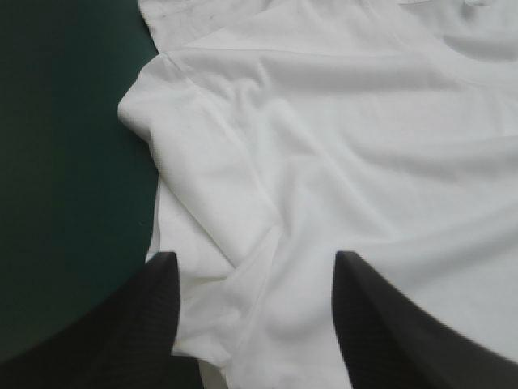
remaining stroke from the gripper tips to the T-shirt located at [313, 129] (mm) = 172
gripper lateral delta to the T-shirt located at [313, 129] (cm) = right: 4.1
